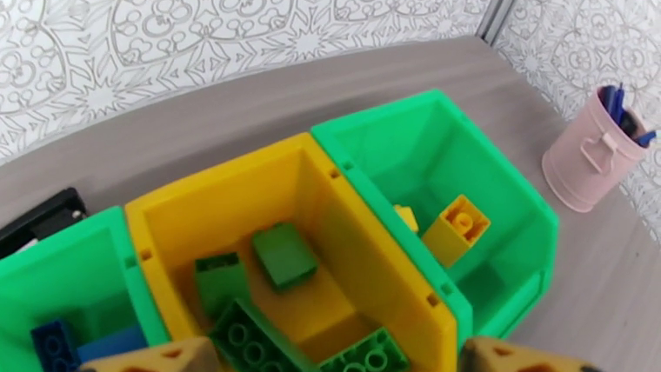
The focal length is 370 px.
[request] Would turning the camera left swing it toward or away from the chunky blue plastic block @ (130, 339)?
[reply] Toward.
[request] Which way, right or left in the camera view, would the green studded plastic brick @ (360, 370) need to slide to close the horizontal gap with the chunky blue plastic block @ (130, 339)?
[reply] Left.
